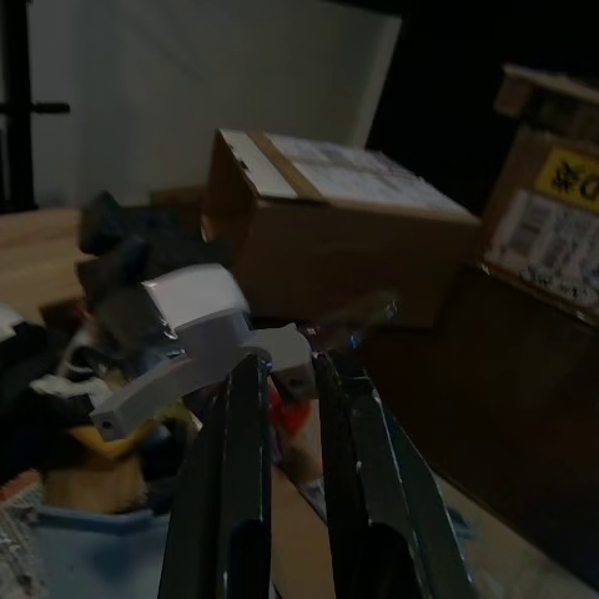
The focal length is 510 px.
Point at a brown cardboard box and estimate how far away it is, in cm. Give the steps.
Pixel: (555, 237)
Opposite edges: (550, 302), (592, 144)
Span in the image = √((592 - 550)² + (302 - 144)²) = 163 px
Physical span ≈ 19.4 cm
Distance from the camera = focal length × physical span / span in the image = 510 × 19.4 / 163 = 60.7 cm
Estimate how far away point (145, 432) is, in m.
0.237
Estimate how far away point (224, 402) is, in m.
0.087
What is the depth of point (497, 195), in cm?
67.4
